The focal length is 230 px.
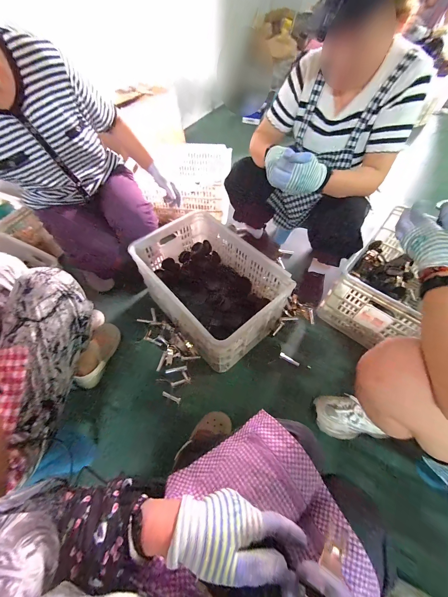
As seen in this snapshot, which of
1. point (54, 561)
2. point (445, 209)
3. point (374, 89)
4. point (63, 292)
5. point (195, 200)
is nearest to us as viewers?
point (54, 561)

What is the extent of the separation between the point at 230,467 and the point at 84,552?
22.2cm

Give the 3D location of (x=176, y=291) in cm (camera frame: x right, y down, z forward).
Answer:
(-23.6, -3.6, 114.7)

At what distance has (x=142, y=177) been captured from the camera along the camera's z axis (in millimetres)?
1544

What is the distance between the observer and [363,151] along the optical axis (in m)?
0.752

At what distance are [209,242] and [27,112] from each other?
0.728 meters

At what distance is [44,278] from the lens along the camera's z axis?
520 mm

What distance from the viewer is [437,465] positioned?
0.465 metres

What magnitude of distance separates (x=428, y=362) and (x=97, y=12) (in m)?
2.287

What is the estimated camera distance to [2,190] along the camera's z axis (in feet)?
3.208

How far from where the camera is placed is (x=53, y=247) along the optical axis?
1.217 meters

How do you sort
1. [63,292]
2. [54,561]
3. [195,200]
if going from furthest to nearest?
[195,200], [63,292], [54,561]

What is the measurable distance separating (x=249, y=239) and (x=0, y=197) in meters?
1.196

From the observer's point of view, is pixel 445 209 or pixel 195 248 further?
pixel 195 248

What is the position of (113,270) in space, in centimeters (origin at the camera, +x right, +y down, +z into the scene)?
(-52.9, -13.5, 109.3)

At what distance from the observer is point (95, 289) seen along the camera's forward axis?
107.9 cm

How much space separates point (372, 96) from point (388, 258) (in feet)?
2.505

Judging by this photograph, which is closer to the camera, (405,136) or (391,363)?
(391,363)

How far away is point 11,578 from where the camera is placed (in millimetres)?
187

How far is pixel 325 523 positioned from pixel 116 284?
1.091 metres

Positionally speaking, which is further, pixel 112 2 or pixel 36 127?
pixel 112 2

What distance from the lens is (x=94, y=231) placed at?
1.002 m

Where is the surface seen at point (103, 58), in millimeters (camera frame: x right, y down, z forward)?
(-745, -1480, 1416)
